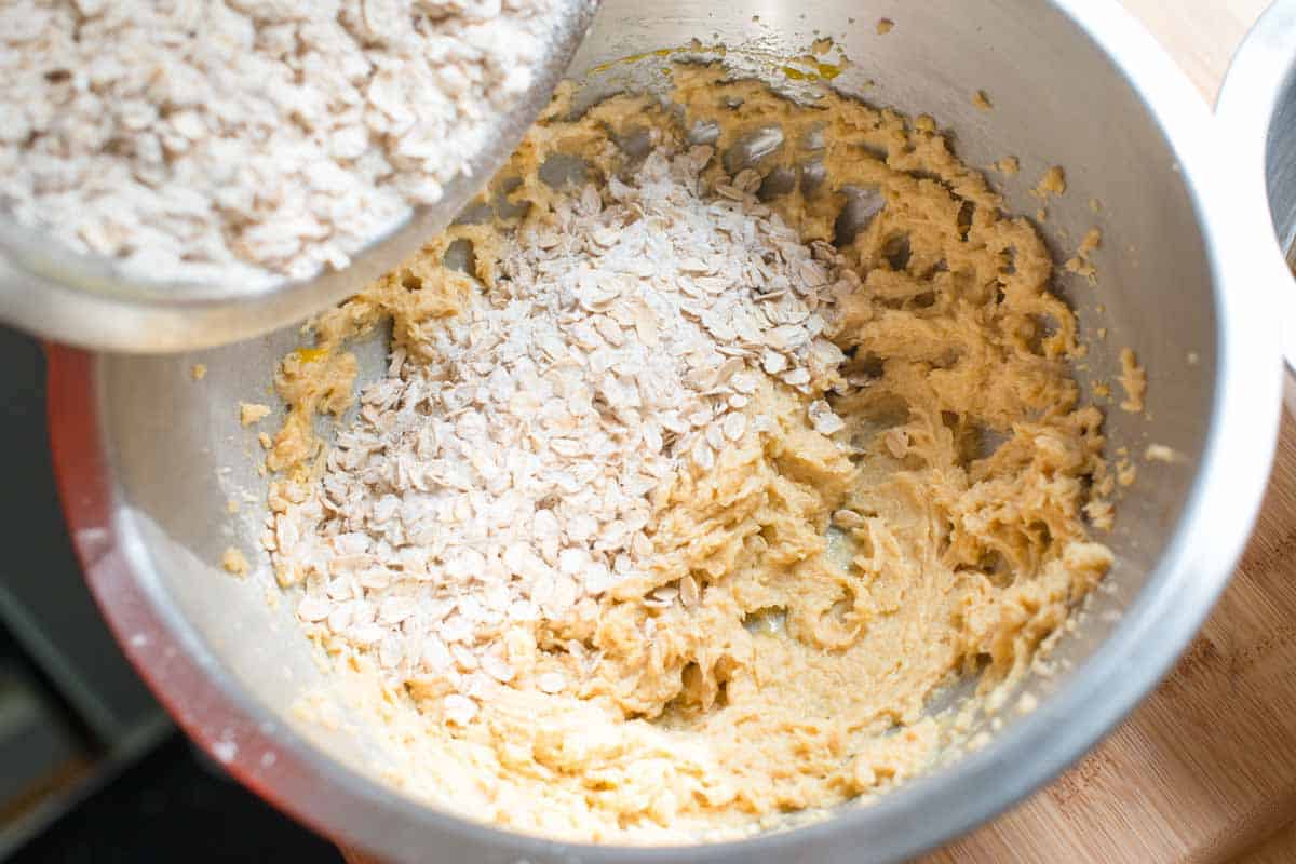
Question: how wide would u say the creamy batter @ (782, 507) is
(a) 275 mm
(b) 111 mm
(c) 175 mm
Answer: c

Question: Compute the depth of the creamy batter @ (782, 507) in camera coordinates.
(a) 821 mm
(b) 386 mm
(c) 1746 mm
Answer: b

